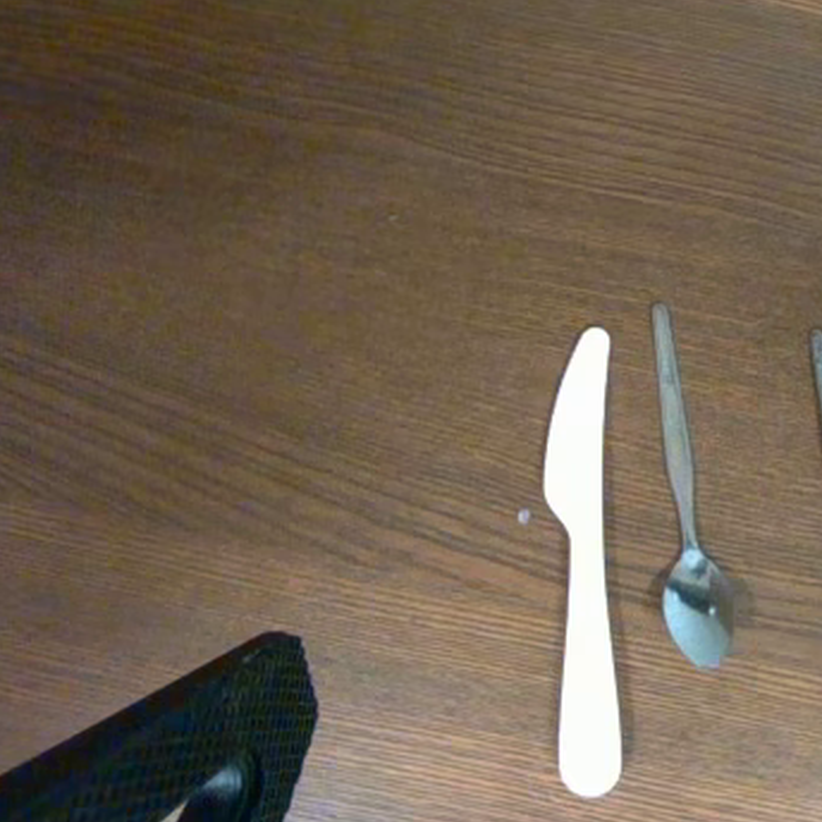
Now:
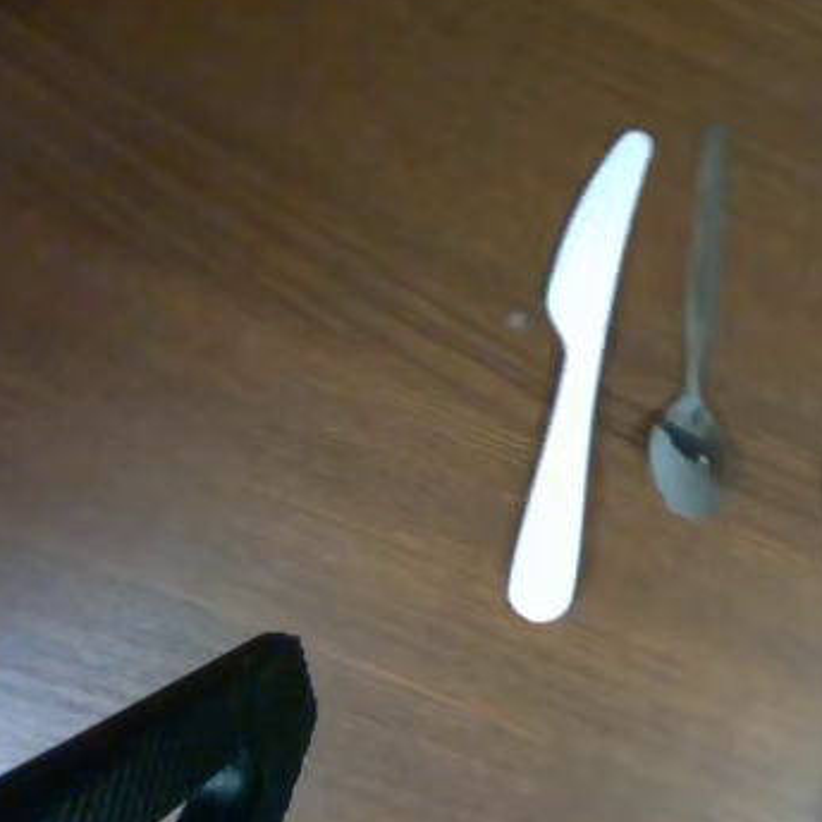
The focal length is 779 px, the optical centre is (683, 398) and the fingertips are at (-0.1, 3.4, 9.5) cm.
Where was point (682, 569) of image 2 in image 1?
[719, 716]
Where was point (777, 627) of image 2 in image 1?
out of view
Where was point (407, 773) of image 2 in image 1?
out of view
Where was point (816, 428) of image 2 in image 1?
[813, 554]
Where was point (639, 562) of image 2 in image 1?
[677, 717]
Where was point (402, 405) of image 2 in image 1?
[433, 614]
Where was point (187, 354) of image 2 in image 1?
[239, 610]
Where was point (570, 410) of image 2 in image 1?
[584, 587]
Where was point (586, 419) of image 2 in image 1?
[601, 592]
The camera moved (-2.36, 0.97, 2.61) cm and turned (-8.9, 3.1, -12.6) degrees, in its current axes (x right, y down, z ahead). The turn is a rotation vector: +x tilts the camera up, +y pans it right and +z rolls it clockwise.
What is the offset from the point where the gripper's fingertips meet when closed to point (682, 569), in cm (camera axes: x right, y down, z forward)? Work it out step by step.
In image 1: (719, 716)
Lens distortion: small
With the camera's turn undone = (719, 716) rotated by (8.9, -3.1, 12.6) degrees = (622, 579)
Shift in x = 622 − 682 = -60 px
Pixels from centre = 622 − 683 = -61 px
Depth = (focal length × move right − pixels from centre × move ahead) ÷ shift = (779 × (-2.36) − (-61) × 2.61) ÷ (-60) = (-1838.44 − (-159.21)) ÷ (-60) = -1679.23 ÷ (-60) = 28.0 cm
Right of the camera = (x − centre x) × depth ÷ focal length = (682 − 683) × 28.0 ÷ 779 = 0.0 cm
Down from the camera = (y − centre y) × depth ÷ focal length = (569 − 398) × 28.0 ÷ 779 = 6.1 cm
From the fingertips = (right, down, depth) − fingertips = (0.0, 6.1, 28.0) − (-0.1, 3.4, 9.5) = (0.1, 2.7, 18.5) cm
Would closing now pinch that exact spot? no
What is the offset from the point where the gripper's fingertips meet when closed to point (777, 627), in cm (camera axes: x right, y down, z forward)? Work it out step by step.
In image 1: out of view, so can't triangulate
Estimated depth ≈ 28.2 cm
Right of the camera = (x − centre x) × depth ÷ focal length = (777 − 683) × 28.2 ÷ 779 = 3.4 cm
Down from the camera = (y − centre y) × depth ÷ focal length = (627 − 398) × 28.2 ÷ 779 = 8.3 cm
From the fingertips = (right, down, depth) − fingertips = (3.4, 8.3, 28.2) − (-0.1, 3.4, 9.5) = (3.5, 4.9, 18.7) cm
Would closing now pinch that exact spot? no
